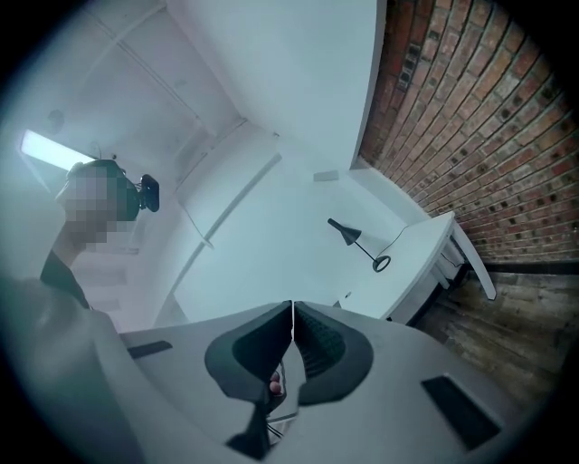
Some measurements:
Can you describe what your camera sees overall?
I see a room through a wide fisheye view, tilted so that things appear at odd angles. A white table with a black desk lamp stands near a brick wall and a wooden floor, and my dark gripper fingers are at the bottom. A person with a blurred face and a dark device on their head is on the left.

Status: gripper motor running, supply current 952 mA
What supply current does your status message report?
952 mA

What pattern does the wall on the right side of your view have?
It has a pattern of reddish-brown bricks with pale mortar lines between them.

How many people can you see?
I can see one person.

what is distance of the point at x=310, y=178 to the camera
about 115.0 cm

